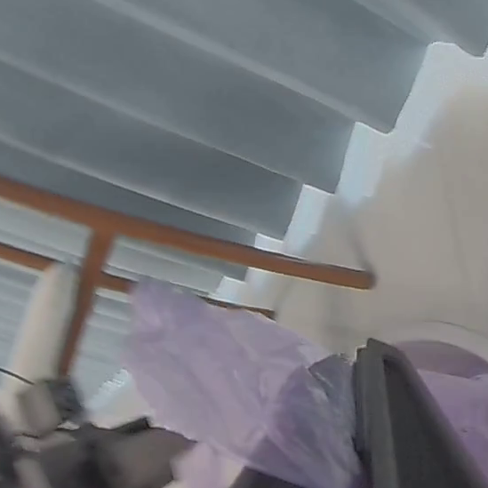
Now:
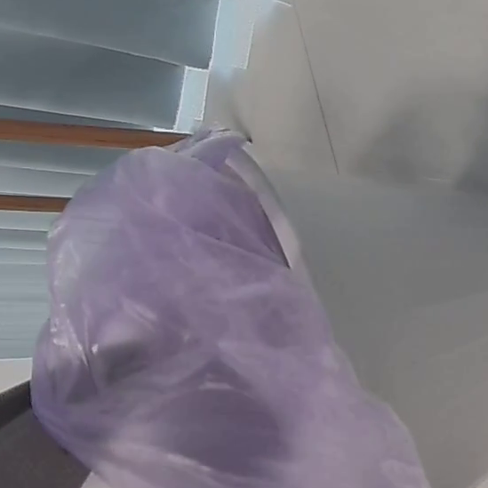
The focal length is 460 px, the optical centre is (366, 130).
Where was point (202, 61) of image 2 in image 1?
[330, 186]
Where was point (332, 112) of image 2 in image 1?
[471, 269]
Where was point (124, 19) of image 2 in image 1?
[262, 133]
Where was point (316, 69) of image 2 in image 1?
[457, 222]
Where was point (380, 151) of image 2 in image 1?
out of view
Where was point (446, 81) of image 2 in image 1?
out of view
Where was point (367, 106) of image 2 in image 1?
out of view
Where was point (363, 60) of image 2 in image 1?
out of view
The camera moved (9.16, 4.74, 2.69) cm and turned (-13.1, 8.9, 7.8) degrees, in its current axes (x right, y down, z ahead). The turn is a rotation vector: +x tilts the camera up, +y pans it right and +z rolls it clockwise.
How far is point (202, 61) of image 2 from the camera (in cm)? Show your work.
Match in image 1: (330, 186)
Lens distortion: too large to triangulate
Estimated depth ≈ 76.5 cm
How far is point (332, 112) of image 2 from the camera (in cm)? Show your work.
Match in image 1: (471, 269)
Lens distortion: too large to triangulate
Estimated depth ≈ 52.5 cm
